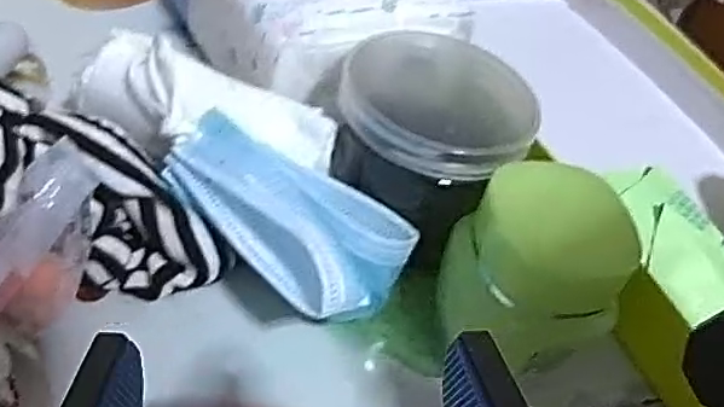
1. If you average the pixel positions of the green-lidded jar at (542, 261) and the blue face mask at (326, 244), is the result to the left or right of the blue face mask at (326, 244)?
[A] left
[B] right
[B]
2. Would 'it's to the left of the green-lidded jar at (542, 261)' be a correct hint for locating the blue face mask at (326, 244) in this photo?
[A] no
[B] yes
[B]
